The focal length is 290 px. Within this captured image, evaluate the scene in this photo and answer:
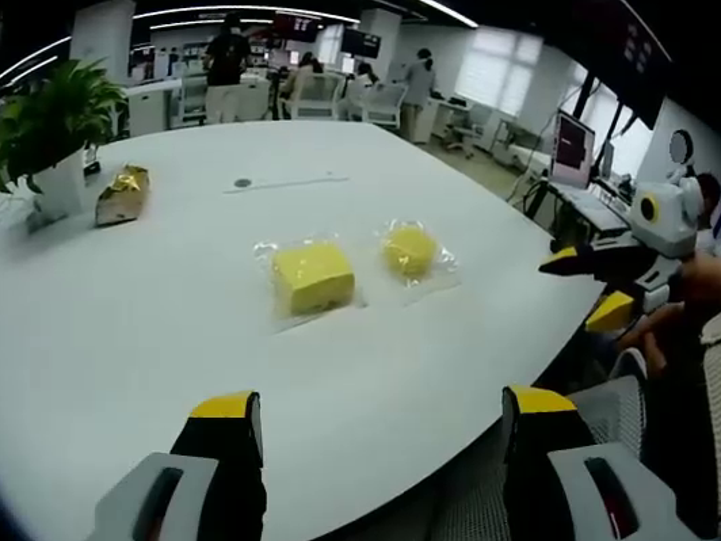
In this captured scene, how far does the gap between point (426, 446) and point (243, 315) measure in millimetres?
248

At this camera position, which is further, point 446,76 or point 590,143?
point 446,76

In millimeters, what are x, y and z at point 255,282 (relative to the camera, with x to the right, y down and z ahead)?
(-140, 17, 364)

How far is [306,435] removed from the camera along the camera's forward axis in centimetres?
23.1

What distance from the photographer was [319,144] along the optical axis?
0.846 m

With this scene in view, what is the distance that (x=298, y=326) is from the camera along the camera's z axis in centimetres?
32.8

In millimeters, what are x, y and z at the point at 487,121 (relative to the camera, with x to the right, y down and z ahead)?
(2104, -2522, 4045)

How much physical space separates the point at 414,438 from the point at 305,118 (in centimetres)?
295.9

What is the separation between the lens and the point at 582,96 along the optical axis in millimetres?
629

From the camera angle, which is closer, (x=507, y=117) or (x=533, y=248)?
(x=533, y=248)

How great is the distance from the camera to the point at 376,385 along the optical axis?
0.286m

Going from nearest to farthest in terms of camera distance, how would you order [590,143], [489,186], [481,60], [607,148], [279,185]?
[279,185] < [590,143] < [607,148] < [489,186] < [481,60]

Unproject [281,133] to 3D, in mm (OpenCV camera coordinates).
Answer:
(-283, -469, 891)

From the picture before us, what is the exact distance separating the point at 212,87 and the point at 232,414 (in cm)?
299.5

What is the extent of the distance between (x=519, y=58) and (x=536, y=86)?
2.006ft

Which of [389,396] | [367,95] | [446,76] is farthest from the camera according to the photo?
[446,76]

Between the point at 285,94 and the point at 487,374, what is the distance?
3.179m

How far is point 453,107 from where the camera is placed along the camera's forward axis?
3951 mm

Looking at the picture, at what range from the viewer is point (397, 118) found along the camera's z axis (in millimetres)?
3040

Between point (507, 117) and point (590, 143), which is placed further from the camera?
point (507, 117)

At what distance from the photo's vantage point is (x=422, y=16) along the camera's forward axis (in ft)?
14.071

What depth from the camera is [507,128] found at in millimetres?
3833

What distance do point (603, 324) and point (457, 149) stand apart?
479.1cm
